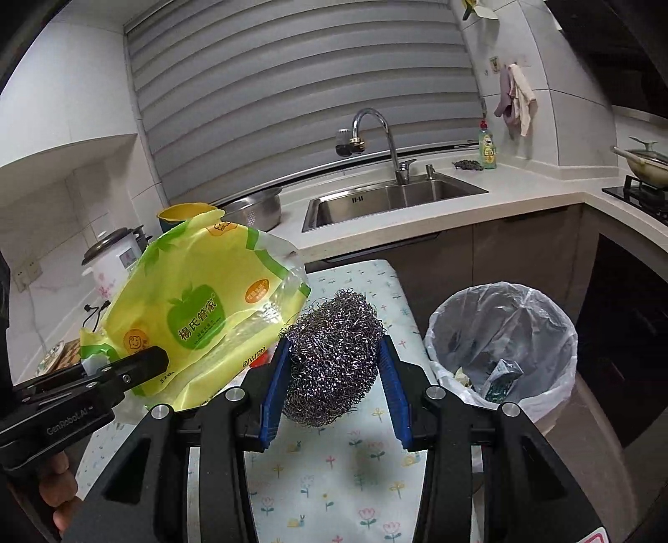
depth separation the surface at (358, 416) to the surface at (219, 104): 60.6 centimetres
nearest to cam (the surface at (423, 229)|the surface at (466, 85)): The surface at (423, 229)
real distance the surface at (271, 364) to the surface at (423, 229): 56.9 centimetres
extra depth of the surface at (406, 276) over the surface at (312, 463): 43.3 centimetres
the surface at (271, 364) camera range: 9.7 centimetres
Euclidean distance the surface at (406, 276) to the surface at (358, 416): 45.7 centimetres
